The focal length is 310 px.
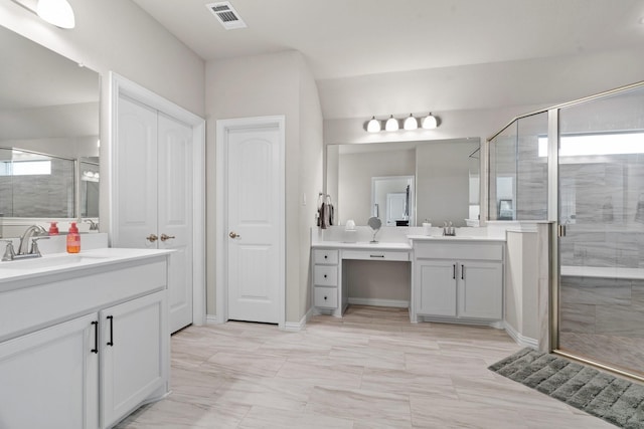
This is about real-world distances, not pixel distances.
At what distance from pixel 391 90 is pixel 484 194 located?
159cm

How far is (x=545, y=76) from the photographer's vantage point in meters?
3.21

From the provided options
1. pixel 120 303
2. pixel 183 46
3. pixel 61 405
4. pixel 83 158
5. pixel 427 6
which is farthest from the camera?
pixel 183 46

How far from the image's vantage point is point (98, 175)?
2.07 m

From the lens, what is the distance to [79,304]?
1.37 m

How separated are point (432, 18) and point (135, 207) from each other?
9.19ft

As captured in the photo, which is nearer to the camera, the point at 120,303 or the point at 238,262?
the point at 120,303

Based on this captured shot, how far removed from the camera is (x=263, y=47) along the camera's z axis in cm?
297

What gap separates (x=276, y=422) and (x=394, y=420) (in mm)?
652

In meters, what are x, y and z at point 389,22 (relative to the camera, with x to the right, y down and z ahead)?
(0.56, -1.58, 2.57)

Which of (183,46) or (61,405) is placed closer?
(61,405)

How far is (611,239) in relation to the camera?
102 inches

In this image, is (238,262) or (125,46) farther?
(238,262)

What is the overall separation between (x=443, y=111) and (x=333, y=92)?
4.31 feet

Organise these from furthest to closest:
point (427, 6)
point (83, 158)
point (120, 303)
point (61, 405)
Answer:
point (427, 6)
point (83, 158)
point (120, 303)
point (61, 405)

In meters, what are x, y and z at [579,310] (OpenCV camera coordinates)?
(2.23, 0.84, 2.70)

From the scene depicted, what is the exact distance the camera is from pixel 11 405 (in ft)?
3.66

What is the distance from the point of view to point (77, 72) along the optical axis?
6.38 ft

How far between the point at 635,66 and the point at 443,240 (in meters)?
2.40

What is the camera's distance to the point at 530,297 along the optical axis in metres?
2.69

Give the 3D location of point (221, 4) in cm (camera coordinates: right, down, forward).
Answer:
(-76, -159, 235)

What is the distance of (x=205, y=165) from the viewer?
126 inches

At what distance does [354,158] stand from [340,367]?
2449mm
